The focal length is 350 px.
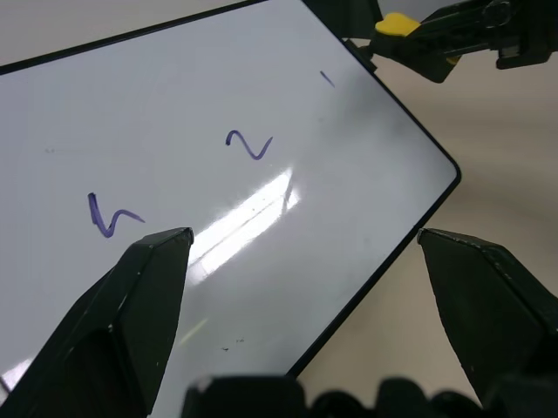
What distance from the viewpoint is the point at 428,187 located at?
232mm

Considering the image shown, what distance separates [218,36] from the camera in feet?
0.729

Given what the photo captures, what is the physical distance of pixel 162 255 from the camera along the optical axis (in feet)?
0.261

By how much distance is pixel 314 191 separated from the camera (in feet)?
0.649

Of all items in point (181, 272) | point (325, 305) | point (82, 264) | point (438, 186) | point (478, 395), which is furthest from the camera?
point (438, 186)

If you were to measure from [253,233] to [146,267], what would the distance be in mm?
104

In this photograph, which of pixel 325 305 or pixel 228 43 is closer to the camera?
pixel 325 305

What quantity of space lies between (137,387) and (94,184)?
0.115m

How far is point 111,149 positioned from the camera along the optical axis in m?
0.165

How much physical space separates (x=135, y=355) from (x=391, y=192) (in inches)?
7.36

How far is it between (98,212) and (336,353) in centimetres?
12.9

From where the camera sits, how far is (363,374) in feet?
0.533

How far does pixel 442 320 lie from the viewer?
91mm

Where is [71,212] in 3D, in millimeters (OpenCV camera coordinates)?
(-89, 1, 147)

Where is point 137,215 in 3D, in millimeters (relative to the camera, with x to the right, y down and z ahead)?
(-64, 2, 157)

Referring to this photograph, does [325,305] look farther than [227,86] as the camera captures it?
No

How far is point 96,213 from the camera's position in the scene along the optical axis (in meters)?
0.151

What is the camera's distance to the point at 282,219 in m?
0.183

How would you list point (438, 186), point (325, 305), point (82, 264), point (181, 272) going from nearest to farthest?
point (181, 272) → point (82, 264) → point (325, 305) → point (438, 186)

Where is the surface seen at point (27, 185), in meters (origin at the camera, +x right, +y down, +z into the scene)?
(-0.107, -0.011, 0.145)

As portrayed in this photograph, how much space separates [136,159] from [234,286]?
7.8 cm

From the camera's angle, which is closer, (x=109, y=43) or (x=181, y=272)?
(x=181, y=272)

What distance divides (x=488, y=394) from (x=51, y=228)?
15.9 centimetres
